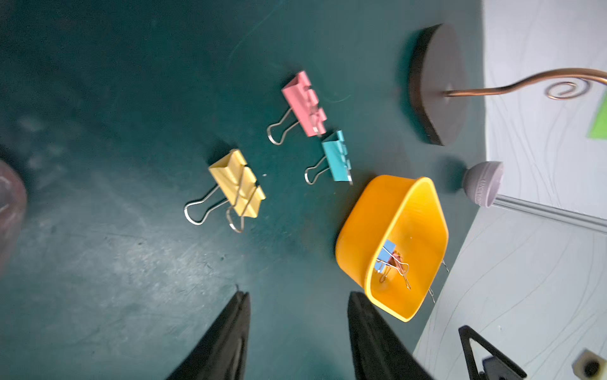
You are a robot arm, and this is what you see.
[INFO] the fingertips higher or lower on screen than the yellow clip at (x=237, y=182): lower
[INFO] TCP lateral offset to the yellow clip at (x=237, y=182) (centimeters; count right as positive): -5.1
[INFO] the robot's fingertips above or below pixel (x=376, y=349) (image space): above
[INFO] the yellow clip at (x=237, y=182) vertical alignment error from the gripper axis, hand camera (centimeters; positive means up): 1.2
